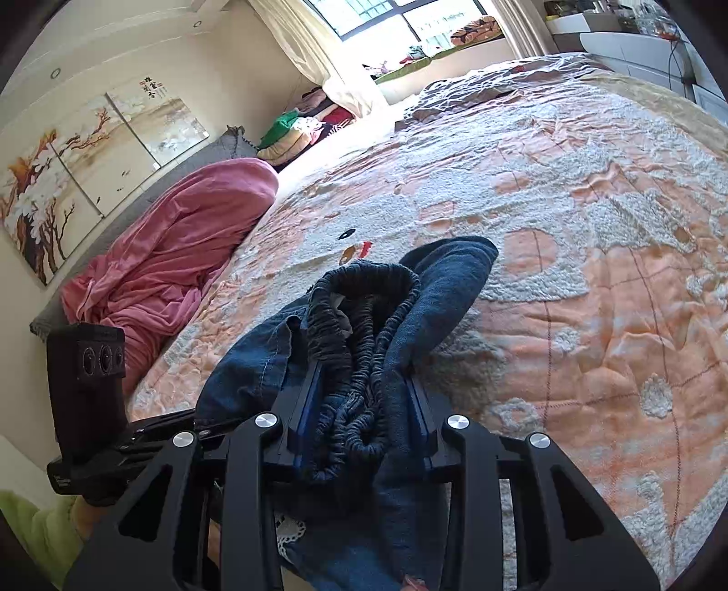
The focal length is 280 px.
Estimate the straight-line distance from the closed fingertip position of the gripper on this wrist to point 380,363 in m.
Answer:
0.016

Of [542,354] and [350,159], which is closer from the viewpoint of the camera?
[542,354]

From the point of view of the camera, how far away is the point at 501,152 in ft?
1.033

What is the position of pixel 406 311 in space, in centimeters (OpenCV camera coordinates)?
(2.1, 0.6, 13.0)

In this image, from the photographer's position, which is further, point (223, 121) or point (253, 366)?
point (223, 121)

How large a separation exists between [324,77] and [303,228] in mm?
2544

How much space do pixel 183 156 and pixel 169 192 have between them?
4.773ft

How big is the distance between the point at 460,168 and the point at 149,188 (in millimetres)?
2014

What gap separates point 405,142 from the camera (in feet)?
1.962

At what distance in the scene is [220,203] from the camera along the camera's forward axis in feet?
2.670

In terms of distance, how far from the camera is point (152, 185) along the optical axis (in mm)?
1434

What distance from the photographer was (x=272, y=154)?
2029 mm

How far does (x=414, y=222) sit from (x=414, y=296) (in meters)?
0.202

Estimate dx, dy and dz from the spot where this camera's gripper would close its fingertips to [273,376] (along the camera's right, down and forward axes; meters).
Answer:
(-0.052, 0.008, 0.021)

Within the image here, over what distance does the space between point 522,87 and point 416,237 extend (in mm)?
610

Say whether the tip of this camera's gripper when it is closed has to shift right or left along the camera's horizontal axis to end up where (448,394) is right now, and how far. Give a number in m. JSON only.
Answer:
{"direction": "right", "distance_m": 0.050}

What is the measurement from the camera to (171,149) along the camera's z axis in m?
1.594

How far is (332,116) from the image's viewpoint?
208.5cm

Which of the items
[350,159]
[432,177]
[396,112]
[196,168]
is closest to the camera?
[432,177]

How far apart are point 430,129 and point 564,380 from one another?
0.654 metres

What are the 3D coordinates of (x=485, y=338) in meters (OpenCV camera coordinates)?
(0.079, 0.025, 0.164)

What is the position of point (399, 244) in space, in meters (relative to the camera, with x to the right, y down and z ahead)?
(0.041, -0.059, 0.294)

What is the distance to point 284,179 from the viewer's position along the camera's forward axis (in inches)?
52.98

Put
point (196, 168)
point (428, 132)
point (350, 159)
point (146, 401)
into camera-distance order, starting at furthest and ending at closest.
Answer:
point (196, 168) > point (350, 159) > point (428, 132) > point (146, 401)

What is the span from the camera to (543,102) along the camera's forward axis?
0.358 meters

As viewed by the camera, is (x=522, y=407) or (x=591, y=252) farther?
(x=591, y=252)

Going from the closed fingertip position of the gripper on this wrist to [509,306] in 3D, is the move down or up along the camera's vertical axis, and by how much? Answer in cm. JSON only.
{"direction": "up", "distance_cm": 3.1}
